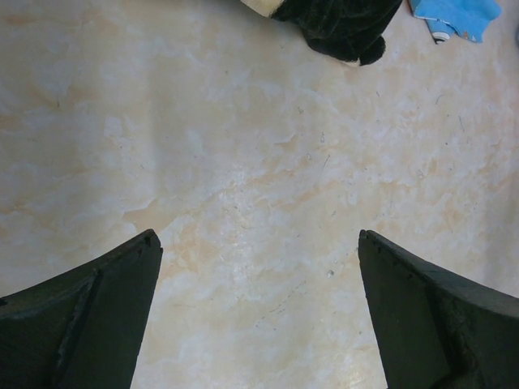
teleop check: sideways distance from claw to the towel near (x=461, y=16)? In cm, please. Just about 25.1 cm to the right.
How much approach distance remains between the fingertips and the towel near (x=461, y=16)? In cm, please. Something like 36.4 cm.
